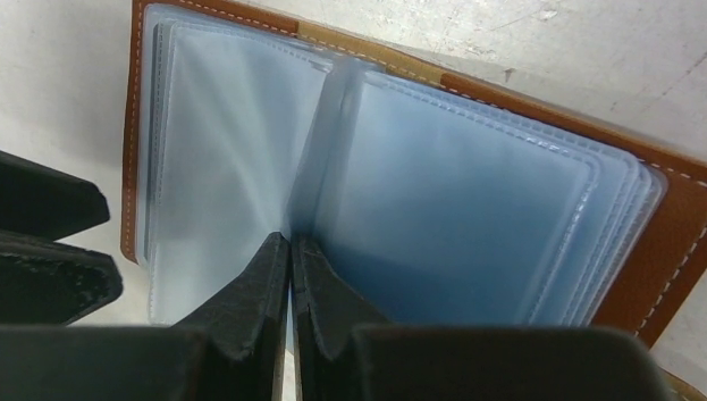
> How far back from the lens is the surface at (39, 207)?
14.3 cm.
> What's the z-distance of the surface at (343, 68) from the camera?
12.6 cm.
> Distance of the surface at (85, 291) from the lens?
12.1 cm.
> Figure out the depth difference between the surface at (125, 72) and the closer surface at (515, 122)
5.3 cm.
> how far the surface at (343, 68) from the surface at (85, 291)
8.8 cm.
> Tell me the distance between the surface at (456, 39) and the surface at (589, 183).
4.2 cm.
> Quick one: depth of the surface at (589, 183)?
10.7 cm.
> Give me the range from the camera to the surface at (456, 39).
11.4 cm.
